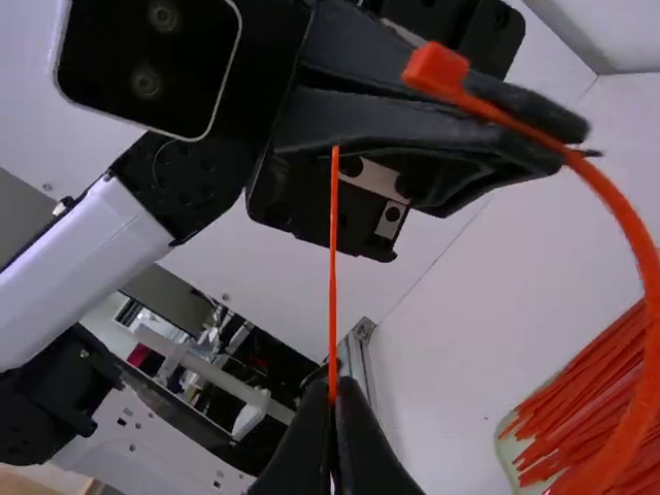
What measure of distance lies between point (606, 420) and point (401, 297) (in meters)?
0.496

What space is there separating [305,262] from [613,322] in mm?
526

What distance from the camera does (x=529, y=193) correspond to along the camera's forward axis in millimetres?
678

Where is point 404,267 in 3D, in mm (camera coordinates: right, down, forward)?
(148, 31, 819)

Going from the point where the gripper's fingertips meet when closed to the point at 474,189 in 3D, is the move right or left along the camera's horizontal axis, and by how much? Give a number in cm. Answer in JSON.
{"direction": "right", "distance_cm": 3.9}

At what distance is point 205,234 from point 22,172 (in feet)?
1.121

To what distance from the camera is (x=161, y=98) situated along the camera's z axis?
11.3cm

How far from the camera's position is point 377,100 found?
9.5 cm

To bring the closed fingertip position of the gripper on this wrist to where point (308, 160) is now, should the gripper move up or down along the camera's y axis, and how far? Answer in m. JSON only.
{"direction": "up", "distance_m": 0.063}

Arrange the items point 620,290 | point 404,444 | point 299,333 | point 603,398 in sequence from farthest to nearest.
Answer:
point 299,333, point 404,444, point 620,290, point 603,398

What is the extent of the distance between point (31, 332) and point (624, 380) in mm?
486

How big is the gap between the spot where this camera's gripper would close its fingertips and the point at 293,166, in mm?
73

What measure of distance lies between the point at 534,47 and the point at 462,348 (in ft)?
1.707

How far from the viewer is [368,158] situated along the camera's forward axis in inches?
4.97

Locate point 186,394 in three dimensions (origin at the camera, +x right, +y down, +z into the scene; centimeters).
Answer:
(-66.7, 65.3, 184.8)

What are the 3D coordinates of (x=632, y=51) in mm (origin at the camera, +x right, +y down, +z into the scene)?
(464, -310, 618)

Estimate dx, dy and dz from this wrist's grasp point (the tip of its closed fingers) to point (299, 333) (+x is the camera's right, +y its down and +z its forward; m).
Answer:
(-0.068, 0.139, 0.770)

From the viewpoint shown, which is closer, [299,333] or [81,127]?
[81,127]

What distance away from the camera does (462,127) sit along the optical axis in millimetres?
73

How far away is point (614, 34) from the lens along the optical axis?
61.5 centimetres

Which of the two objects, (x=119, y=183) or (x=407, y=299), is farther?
(x=407, y=299)

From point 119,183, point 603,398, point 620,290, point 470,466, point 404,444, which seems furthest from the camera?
point 404,444

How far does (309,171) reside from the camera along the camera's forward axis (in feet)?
0.433

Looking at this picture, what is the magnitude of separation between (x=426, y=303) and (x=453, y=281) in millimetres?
68

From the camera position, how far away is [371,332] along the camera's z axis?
0.862 metres

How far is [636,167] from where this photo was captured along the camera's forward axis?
1.672ft

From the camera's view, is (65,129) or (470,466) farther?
(65,129)
